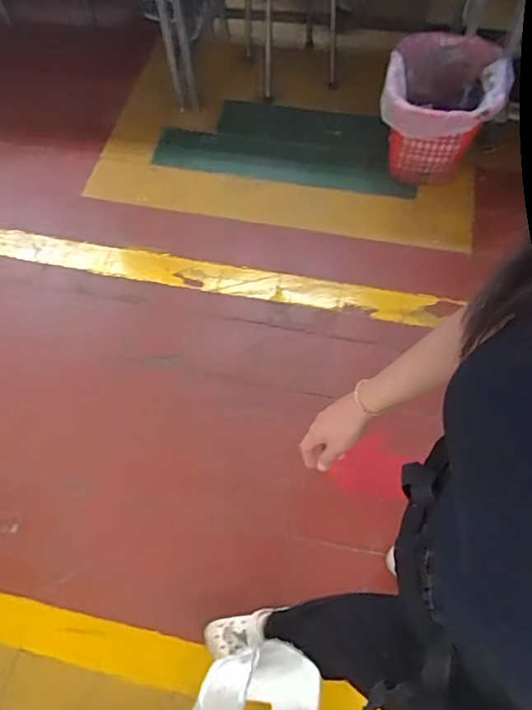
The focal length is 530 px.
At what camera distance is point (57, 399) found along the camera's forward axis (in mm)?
1605

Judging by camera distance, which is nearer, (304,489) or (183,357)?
(304,489)

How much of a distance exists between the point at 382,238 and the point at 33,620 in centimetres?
152.9

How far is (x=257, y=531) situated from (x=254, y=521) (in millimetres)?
27

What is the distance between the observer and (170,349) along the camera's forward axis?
5.420 feet

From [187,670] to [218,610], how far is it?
0.146 metres

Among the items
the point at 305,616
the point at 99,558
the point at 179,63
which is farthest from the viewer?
the point at 179,63

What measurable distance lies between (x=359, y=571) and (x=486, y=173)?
4.379 feet

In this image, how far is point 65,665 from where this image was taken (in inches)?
50.11

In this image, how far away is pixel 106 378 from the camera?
5.262 ft

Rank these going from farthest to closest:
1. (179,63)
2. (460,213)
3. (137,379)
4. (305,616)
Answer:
(179,63)
(460,213)
(137,379)
(305,616)

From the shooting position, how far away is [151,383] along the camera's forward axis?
1594 millimetres

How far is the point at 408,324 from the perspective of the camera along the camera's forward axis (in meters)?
1.643

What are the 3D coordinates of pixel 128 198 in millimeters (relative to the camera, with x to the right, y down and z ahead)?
(-479, -545, 1852)

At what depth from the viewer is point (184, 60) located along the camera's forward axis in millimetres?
2062

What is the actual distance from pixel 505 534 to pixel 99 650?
119.5 centimetres

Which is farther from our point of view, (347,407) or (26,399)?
(26,399)

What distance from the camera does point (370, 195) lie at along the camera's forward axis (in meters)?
1.848

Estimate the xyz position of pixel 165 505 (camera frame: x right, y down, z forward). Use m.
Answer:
(-0.277, 0.416, 1.475)

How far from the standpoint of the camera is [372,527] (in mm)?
1375

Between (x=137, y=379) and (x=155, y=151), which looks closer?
(x=137, y=379)

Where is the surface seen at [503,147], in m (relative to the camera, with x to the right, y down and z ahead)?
(0.798, -0.695, 1.789)

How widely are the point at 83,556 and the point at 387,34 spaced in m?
2.219
